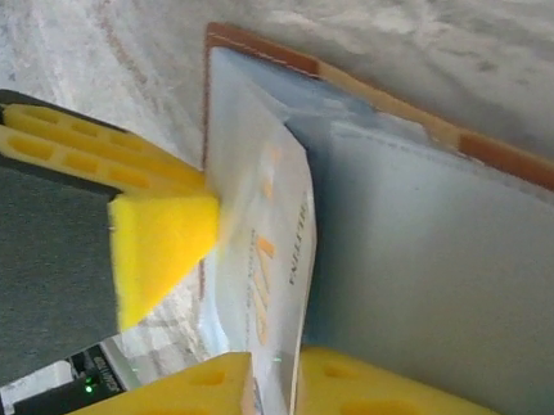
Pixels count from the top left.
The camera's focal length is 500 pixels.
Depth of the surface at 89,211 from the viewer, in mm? 108 mm from the camera.
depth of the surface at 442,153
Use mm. Somewhere near 72 mm.
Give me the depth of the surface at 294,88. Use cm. About 10.3 cm from the camera.
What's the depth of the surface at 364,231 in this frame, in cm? It's about 8.4 cm away.
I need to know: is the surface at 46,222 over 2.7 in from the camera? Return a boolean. True
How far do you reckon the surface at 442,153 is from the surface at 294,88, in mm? It's about 40 mm.
